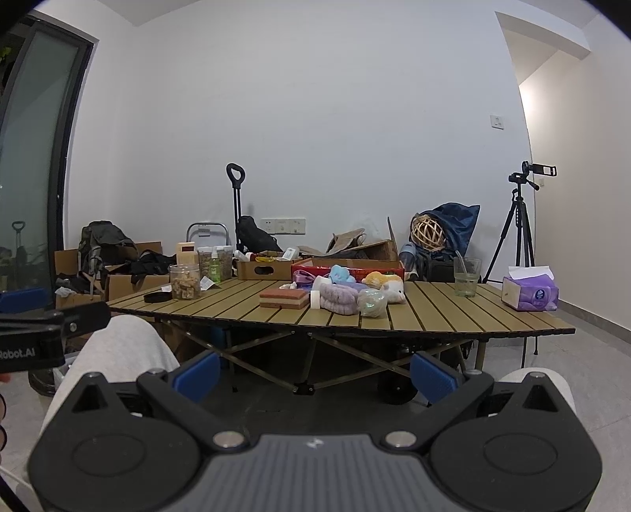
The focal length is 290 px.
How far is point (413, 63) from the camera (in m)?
1.330
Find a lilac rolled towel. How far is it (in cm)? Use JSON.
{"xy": [337, 298], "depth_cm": 60.1}
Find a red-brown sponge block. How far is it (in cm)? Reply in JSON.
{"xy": [285, 298], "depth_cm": 66.1}
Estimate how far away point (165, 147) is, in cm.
163.7
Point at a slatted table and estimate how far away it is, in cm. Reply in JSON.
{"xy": [454, 311], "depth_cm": 60.9}
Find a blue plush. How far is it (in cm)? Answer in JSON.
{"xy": [341, 273], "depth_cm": 77.0}
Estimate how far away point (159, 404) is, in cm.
6.6
